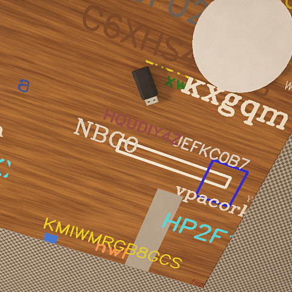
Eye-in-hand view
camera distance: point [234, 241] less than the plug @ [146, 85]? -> No
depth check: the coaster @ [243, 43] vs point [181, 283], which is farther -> Point [181, 283]
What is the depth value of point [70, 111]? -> Roughly 0.371 m
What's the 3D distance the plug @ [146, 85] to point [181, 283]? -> Roughly 1.148 m
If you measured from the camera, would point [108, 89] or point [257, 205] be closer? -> Point [108, 89]
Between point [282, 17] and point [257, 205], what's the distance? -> Roughly 0.954 m
